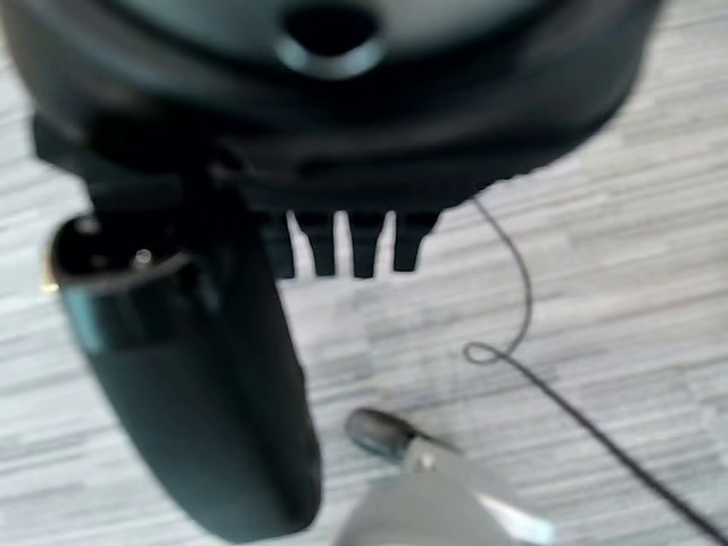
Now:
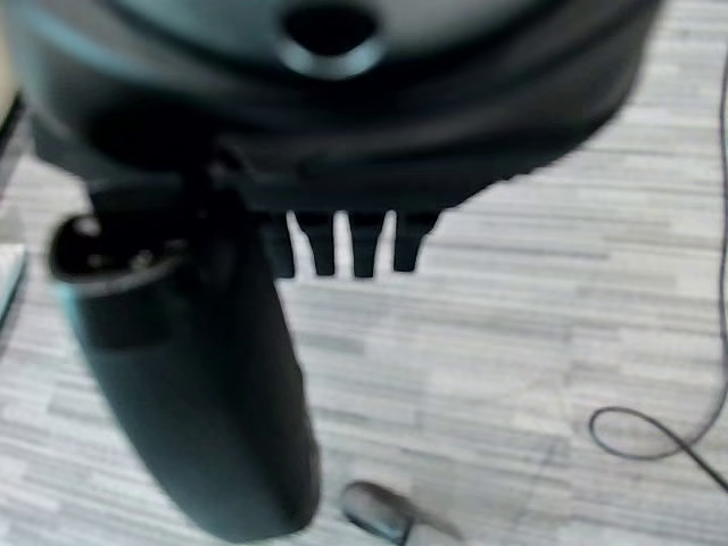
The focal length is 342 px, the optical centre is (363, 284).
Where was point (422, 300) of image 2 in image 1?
hidden
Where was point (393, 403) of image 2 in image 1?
hidden
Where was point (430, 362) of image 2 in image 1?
hidden
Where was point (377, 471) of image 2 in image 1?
hidden
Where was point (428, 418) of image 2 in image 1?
hidden
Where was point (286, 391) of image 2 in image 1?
on the gripper
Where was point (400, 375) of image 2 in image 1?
hidden
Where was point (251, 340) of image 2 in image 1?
on the gripper
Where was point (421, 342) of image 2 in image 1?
hidden
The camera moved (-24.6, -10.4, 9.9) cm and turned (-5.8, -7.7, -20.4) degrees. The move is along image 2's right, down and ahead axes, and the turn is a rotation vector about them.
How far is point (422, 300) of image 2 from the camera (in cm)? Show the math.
Same point in image 1: hidden, so can't triangulate
Estimated depth ≈ 69.7 cm
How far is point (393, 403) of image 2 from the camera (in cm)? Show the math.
Same point in image 1: hidden, so can't triangulate
Estimated depth ≈ 65.6 cm
